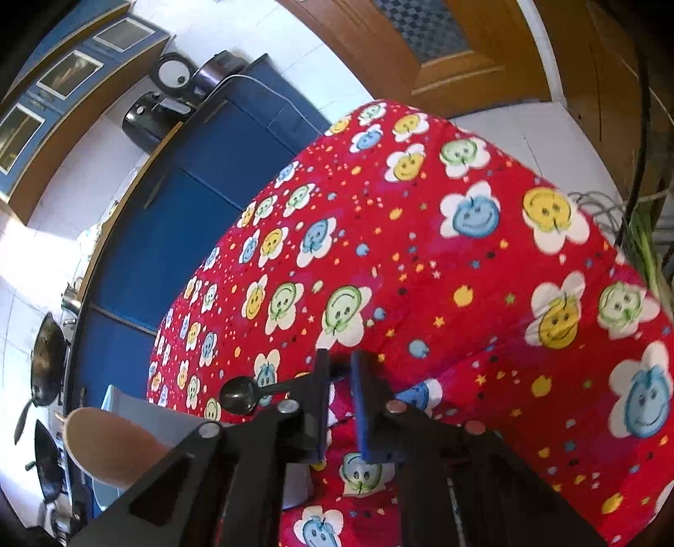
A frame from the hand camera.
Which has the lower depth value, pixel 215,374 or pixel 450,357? Pixel 450,357.
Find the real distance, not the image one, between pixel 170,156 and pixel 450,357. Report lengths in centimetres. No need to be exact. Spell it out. Eighty-five centimetres.
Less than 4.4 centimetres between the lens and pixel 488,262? No.
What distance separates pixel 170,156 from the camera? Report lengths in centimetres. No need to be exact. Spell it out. Fifty-eight centimetres.
